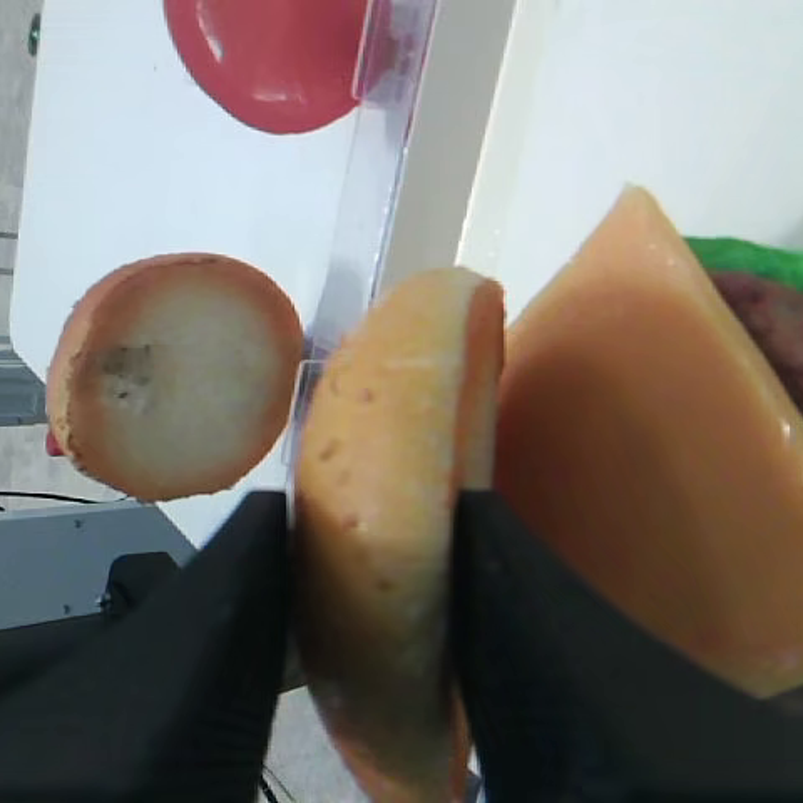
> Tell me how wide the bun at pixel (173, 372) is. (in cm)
9.2cm
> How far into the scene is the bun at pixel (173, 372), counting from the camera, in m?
0.292m
